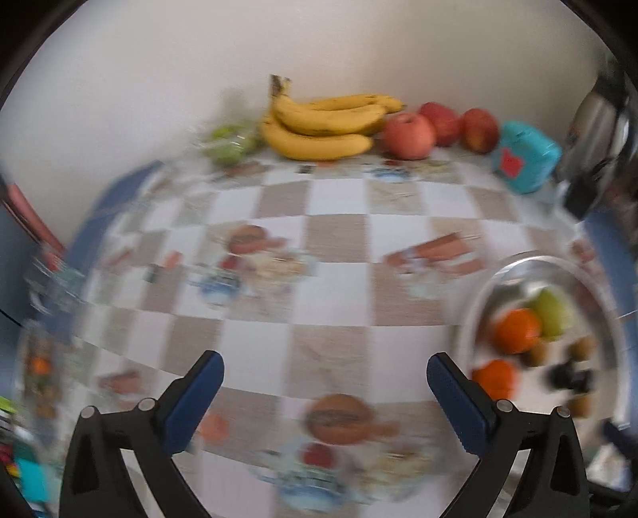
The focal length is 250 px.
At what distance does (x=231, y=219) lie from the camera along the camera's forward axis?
27.7 cm

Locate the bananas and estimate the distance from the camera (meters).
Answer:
[323, 124], 0.275 meters

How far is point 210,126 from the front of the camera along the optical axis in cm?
37.9

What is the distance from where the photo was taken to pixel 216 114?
14.63 inches

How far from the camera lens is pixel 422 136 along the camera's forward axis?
25.7 centimetres

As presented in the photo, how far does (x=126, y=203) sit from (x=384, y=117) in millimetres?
519

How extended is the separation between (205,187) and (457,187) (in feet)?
1.162

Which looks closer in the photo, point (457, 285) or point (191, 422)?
point (191, 422)

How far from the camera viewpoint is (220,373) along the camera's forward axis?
0.100 m

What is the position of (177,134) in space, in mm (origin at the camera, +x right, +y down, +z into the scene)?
(-322, -323, 399)

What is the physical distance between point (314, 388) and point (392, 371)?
0.198 feet

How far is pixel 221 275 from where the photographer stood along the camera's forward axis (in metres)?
0.238

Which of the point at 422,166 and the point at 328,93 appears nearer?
the point at 422,166

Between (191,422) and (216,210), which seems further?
(216,210)

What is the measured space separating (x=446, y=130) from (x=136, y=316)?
0.489m

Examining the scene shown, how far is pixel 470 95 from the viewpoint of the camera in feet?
0.932

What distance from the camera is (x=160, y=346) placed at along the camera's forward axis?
0.206 metres

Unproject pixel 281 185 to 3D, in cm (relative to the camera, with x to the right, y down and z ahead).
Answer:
(-5.3, -12.2, 29.4)
